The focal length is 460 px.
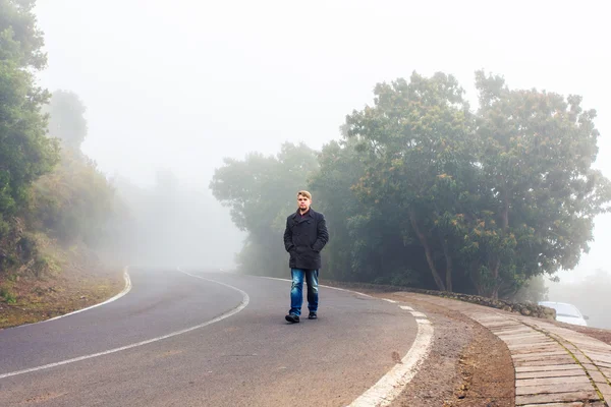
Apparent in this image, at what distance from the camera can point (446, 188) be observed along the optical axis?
16750 mm

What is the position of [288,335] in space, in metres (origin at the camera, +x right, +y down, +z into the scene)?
(-0.23, 1.79, 6.20)

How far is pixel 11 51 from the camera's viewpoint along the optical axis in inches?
566

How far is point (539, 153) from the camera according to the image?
1616 cm

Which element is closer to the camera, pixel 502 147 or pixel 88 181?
pixel 502 147

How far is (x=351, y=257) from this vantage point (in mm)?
23672

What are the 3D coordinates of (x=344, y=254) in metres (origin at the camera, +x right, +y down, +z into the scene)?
(2.06, 2.70, 23.92)

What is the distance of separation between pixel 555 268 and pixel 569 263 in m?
1.05

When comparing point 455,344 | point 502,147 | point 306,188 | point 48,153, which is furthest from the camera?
point 306,188

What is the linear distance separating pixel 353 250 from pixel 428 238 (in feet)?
11.3

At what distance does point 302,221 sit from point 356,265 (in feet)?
46.5

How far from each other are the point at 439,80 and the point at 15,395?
18.9m

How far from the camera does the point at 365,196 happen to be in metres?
18.0

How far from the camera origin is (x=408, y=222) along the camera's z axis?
19.5 metres

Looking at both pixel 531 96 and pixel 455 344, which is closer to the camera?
pixel 455 344

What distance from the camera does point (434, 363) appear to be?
4617mm

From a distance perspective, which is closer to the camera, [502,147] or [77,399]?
[77,399]

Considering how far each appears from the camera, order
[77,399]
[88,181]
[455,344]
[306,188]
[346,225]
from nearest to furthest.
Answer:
[77,399]
[455,344]
[346,225]
[88,181]
[306,188]

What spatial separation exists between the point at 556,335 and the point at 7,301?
11.4m

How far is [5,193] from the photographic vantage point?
41.3ft

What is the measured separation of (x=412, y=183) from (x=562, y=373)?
1425cm

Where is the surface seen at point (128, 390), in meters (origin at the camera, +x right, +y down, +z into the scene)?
(-1.50, 1.59, 3.88)

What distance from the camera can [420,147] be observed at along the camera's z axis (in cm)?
1678
